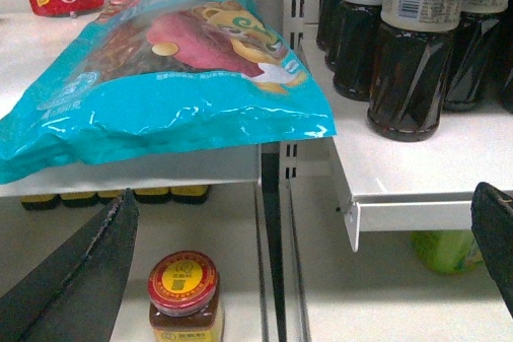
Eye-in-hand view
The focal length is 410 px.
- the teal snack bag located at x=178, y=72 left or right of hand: left
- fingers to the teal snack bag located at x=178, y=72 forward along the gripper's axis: 17.3 centimeters
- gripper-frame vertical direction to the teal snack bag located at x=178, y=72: down
